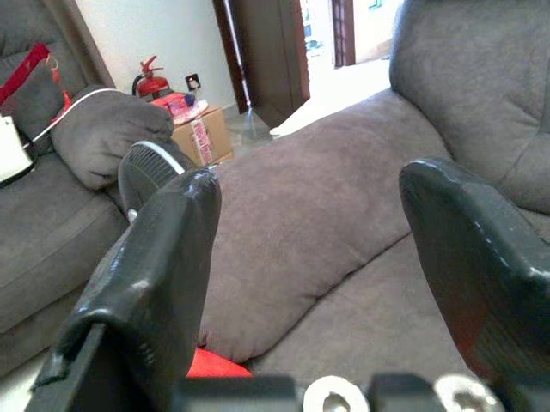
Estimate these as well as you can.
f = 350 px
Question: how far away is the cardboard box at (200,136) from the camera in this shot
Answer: approximately 122.4cm

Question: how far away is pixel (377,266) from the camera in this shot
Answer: approximately 51.0cm

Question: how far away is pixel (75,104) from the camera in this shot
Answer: approximately 111.1cm

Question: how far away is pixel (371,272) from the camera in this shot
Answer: approximately 50.3cm

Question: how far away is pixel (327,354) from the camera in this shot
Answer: approximately 42.0cm

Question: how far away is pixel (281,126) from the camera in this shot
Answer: approximately 118.2cm

